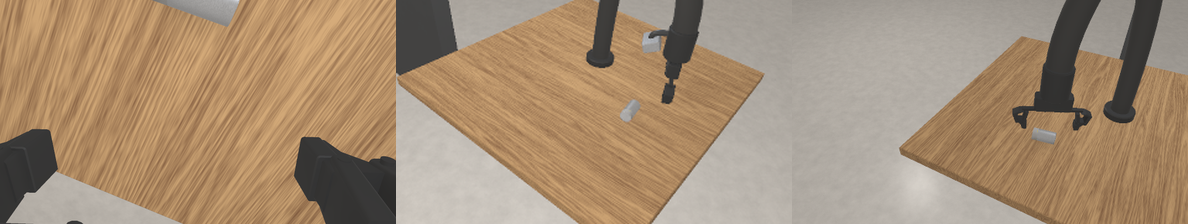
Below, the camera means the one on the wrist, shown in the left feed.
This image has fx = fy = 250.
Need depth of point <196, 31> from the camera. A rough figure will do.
0.20 meters.

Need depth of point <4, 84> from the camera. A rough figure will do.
0.22 meters.

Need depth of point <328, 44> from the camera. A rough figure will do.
0.21 meters.

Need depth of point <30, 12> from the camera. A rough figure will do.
0.20 meters.

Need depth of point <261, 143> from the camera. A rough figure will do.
0.24 meters.

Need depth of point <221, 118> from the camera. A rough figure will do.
0.23 meters.

